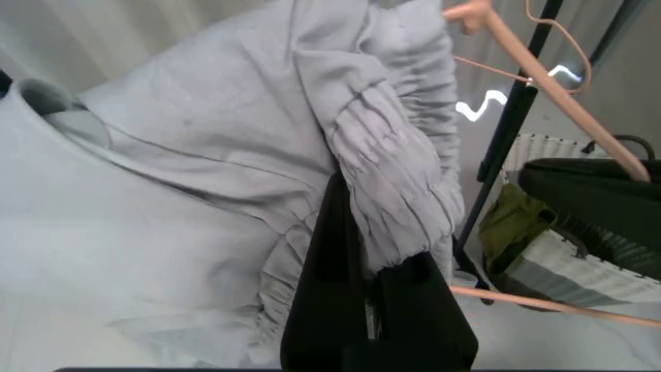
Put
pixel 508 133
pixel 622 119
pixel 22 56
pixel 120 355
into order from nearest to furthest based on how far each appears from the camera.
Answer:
pixel 508 133
pixel 22 56
pixel 120 355
pixel 622 119

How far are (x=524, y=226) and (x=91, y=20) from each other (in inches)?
46.33

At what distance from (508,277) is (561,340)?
28.0 cm

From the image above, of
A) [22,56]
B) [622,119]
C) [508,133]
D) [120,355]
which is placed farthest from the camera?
[622,119]

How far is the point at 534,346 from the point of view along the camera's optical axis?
3.446 feet

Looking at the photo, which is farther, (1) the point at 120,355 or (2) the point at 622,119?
(2) the point at 622,119

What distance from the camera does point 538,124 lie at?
1544 mm

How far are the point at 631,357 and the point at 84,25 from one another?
180.3cm

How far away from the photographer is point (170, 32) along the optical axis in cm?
92.3

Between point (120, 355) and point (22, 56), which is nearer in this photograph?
point (22, 56)

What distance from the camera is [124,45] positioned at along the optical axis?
0.91m

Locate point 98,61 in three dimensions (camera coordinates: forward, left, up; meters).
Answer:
(0.916, 0.655, 0.354)

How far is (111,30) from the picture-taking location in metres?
0.87

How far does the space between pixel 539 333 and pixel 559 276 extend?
1.110 feet

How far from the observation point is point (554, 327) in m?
1.07

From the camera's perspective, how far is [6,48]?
80.9cm

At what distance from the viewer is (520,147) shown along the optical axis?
982 millimetres

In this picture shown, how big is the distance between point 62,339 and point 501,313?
1.60 metres

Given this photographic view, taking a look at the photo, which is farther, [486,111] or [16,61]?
[486,111]

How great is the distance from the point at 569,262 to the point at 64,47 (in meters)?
1.38

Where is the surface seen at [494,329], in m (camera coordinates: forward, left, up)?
(1.092, -0.531, -0.464)

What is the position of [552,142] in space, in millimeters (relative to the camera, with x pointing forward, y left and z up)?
(923, -609, 127)

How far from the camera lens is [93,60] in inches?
35.79
